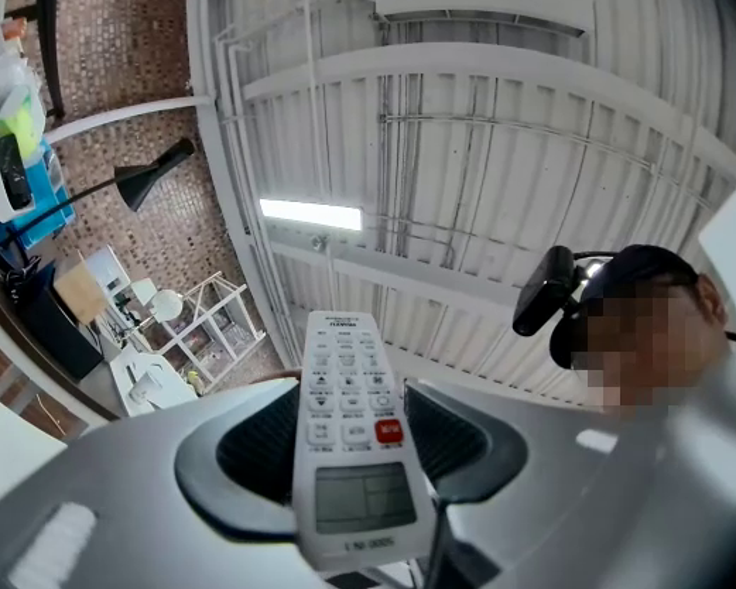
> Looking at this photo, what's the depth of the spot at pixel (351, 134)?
Roughly 1707 mm from the viewpoint.
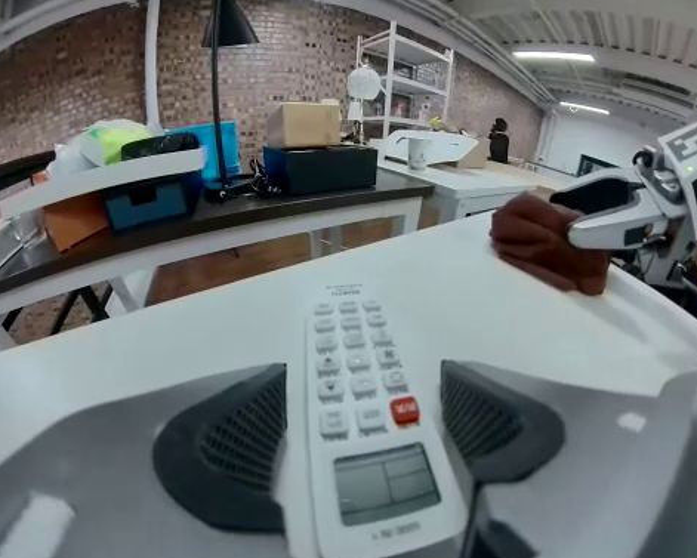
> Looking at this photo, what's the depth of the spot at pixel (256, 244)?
Roughly 1785 mm from the viewpoint.
